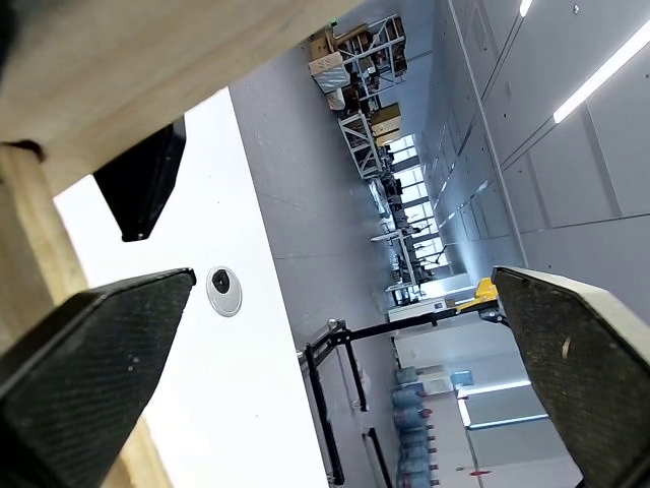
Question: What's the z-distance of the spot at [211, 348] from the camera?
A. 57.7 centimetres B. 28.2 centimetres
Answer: B. 28.2 centimetres

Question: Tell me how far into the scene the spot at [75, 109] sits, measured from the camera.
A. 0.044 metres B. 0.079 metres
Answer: B. 0.079 metres

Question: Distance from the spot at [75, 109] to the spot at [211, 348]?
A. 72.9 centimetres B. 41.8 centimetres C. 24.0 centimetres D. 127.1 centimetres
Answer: C. 24.0 centimetres

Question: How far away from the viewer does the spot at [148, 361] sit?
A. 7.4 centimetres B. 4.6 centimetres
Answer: A. 7.4 centimetres

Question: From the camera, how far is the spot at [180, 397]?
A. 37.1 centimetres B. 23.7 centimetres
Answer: B. 23.7 centimetres

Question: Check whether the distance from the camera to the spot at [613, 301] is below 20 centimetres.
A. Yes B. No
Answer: A. Yes

